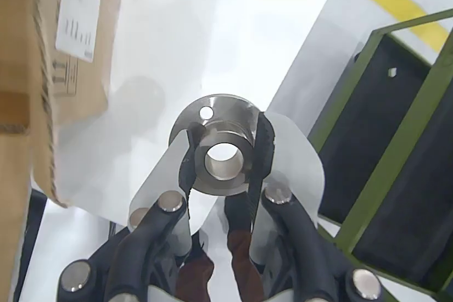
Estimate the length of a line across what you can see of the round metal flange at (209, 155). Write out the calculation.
Physical size ≈ 5.2 cm
Edges: (205, 192), (218, 94)
Size in pixels = sqrt((218 - 205)^2 + (192 - 94)^2) = 99 px
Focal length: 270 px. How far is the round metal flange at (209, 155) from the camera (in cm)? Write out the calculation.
Depth = focal length * physical size / size in pixels = 270 * 5.2 / 99 = 14.2 cm
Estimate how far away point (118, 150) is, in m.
0.328
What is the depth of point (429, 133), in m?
0.607
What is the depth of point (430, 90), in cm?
57.5
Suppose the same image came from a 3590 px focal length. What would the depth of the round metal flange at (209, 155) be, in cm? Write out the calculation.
Depth = focal length * physical size / size in pixels = 3590 * 5.2 / 99 = 188.6 cm
